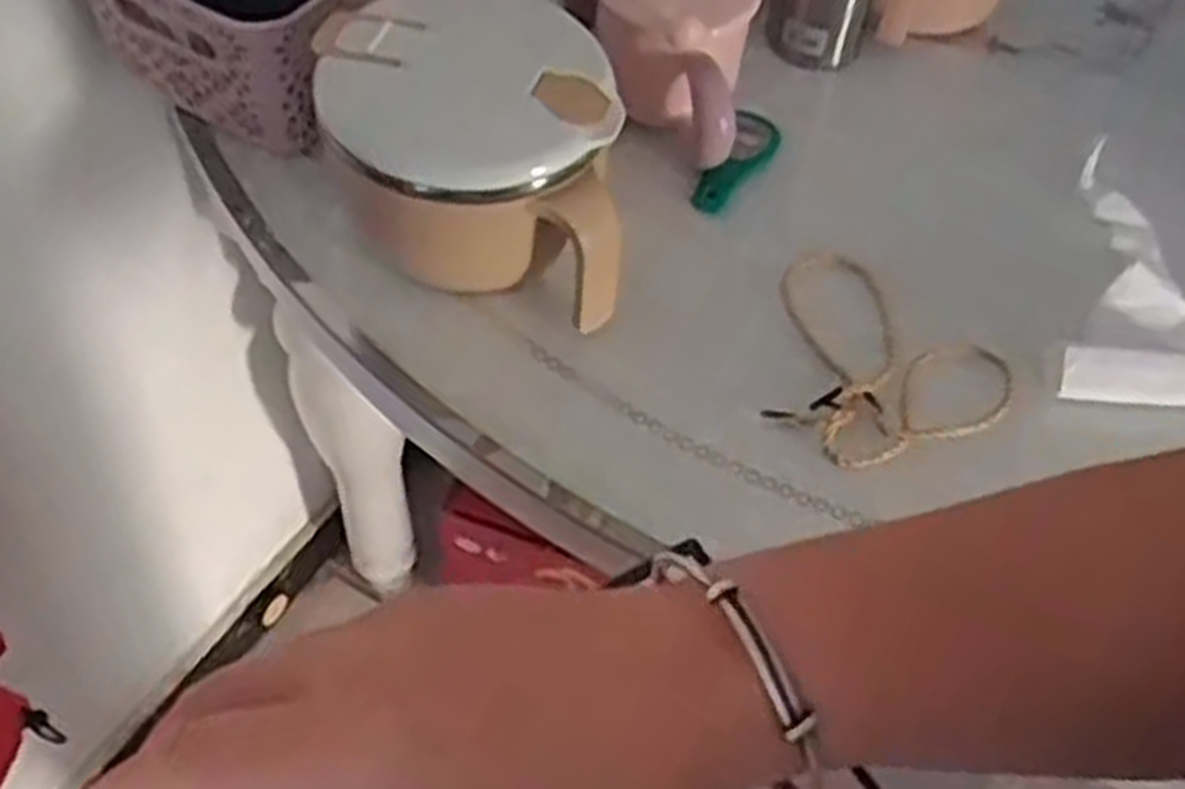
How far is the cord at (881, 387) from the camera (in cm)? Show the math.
Edges: (781, 278), (1002, 422)
Physical span: about 14.6 cm
Span in the image = sqrt((1002 - 781)^2 + (422 - 278)^2) = 264 px
Focal length: about 1250 px
Distance from the camera = focal length * physical span / span in the image = 1250 * 14.6 / 264 = 69.1 cm
